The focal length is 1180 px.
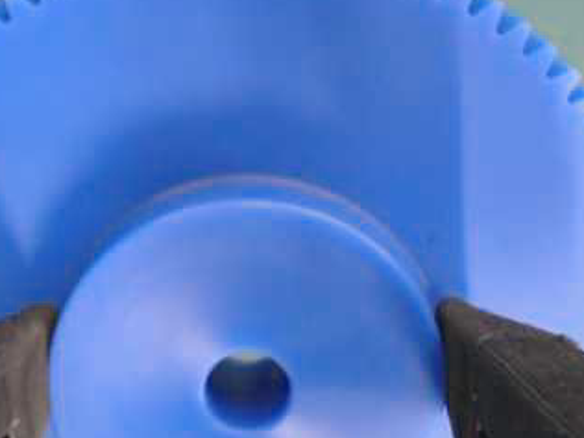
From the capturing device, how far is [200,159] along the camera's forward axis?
0.163m

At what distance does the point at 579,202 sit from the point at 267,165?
0.146 feet

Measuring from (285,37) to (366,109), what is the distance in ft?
0.049

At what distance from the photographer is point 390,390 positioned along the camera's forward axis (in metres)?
0.157

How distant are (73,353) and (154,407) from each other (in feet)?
0.043

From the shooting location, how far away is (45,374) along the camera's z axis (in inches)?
6.15

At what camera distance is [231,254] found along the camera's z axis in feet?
0.495

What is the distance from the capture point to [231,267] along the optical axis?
0.152 meters

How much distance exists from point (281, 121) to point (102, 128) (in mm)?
24

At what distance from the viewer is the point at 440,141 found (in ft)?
0.537

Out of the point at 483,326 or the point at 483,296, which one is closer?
the point at 483,326

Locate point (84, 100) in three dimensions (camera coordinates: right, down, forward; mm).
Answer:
(-28, -16, 160)

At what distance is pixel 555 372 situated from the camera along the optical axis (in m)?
0.125

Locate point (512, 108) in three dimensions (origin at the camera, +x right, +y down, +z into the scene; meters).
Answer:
(0.030, -0.015, 0.163)

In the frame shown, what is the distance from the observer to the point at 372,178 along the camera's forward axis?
0.165m

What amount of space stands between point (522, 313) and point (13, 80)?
0.079m

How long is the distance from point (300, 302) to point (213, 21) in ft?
0.128

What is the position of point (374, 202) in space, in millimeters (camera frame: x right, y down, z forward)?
(12, -2, 166)

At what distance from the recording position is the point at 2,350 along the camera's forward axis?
13.8 centimetres

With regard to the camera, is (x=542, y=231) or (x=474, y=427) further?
(x=542, y=231)
